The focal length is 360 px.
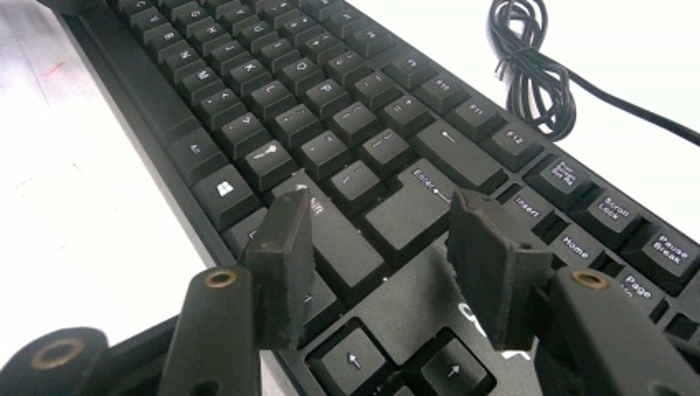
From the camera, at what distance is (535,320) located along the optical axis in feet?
0.22

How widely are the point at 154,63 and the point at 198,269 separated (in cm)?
10.8

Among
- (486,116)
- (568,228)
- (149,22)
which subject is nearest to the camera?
(568,228)

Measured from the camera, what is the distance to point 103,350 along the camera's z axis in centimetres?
5.6

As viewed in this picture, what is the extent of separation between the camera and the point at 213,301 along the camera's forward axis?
62mm

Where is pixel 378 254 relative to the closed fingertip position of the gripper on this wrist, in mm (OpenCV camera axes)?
(1, 12, 2)

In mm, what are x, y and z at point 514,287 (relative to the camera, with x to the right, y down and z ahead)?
(31, 17, 68)

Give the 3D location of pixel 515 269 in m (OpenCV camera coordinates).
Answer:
(0.031, 0.014, 0.067)

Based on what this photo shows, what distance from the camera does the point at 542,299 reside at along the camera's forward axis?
6.6 centimetres

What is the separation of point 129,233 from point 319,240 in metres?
0.08

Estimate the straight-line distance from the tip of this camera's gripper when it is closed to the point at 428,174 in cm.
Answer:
3.0

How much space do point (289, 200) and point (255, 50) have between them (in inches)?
4.41

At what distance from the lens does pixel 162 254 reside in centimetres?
13.4

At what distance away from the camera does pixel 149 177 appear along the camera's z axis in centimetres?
15.4

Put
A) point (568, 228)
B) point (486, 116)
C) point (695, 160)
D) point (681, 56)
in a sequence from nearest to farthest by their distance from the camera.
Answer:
point (568, 228), point (486, 116), point (695, 160), point (681, 56)

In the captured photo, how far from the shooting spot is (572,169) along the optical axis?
129mm

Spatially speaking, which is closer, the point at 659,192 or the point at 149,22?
the point at 659,192

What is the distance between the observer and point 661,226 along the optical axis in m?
0.12

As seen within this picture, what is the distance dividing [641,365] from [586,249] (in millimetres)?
76

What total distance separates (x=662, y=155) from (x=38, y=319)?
0.26m

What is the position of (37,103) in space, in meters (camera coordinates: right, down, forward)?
(-0.156, -0.047, 0.178)

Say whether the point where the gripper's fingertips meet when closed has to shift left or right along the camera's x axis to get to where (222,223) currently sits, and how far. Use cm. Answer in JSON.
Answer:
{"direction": "left", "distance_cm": 5.2}

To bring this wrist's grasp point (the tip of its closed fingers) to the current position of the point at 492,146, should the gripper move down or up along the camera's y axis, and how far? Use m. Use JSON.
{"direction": "up", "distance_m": 0.026}

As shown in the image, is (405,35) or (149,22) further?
(405,35)

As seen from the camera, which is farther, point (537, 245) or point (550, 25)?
point (550, 25)

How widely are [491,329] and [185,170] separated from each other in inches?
4.52

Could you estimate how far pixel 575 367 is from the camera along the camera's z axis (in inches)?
2.25
